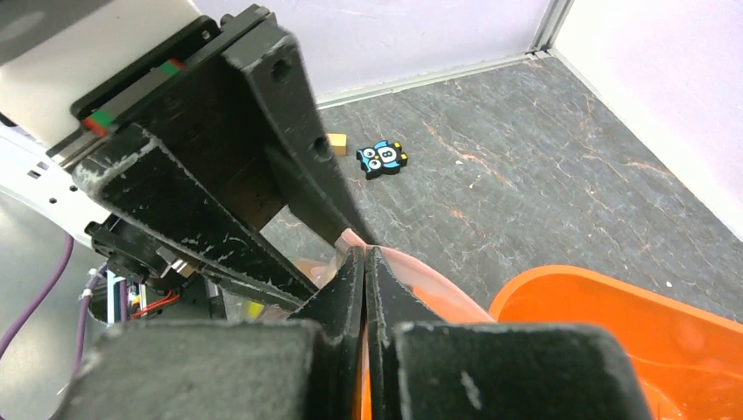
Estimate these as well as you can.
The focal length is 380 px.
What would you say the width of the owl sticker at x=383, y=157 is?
2.7 inches
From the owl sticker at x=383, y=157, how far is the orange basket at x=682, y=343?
15.8 inches
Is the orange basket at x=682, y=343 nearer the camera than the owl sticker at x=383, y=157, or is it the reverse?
the orange basket
